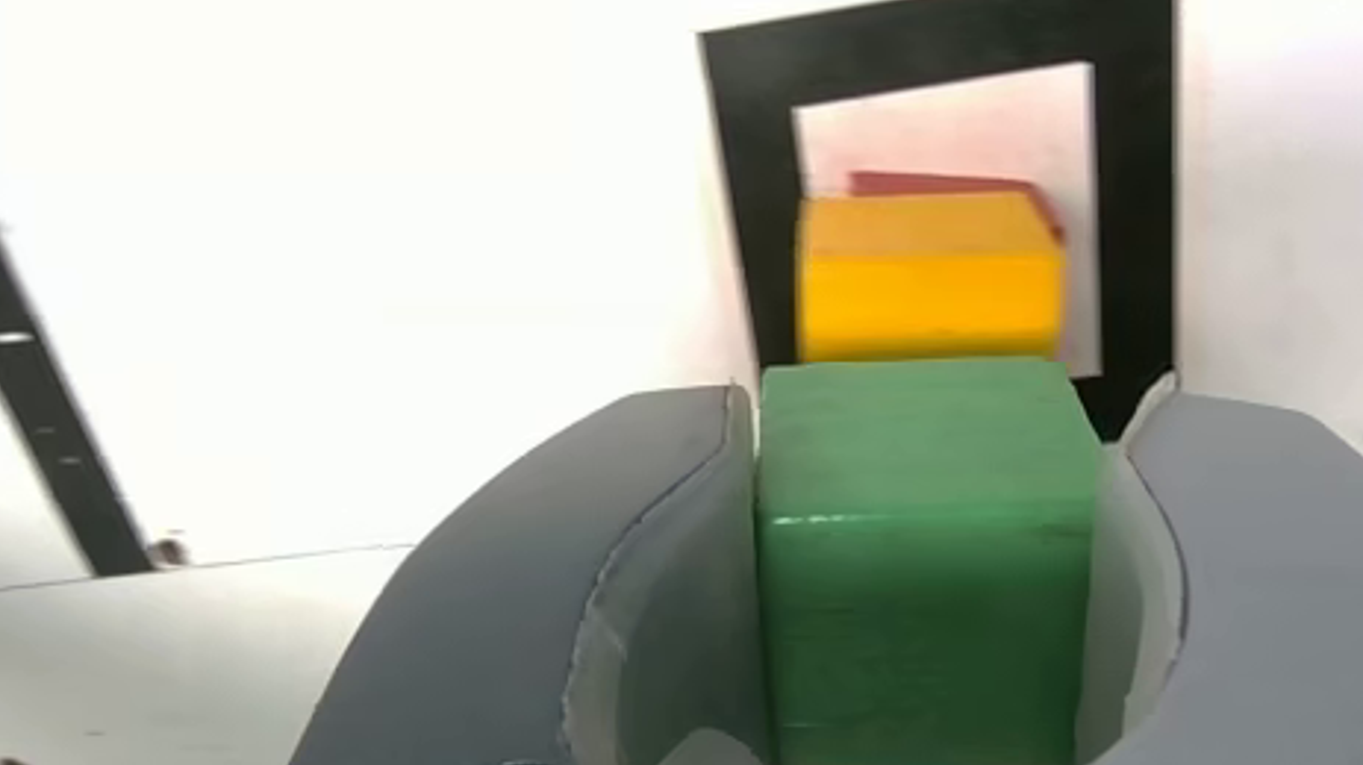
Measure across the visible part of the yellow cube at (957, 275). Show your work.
Real size ~ 4.2 cm
Edges: (799, 280), (1061, 272)
Size in the image = sqrt((1061 - 799)**2 + (280 - 272)**2) = 262 px
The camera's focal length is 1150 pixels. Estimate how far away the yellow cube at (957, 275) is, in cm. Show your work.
Distance = focal length * real size / size in the image = 1150 * 4.2 / 262 = 18.4 cm
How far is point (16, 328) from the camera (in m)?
0.278
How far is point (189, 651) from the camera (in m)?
0.321
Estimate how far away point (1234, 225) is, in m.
0.252
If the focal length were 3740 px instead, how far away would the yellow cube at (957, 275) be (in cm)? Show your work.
Distance = focal length * real size / size in the image = 3740 * 4.2 / 262 = 60.0 cm
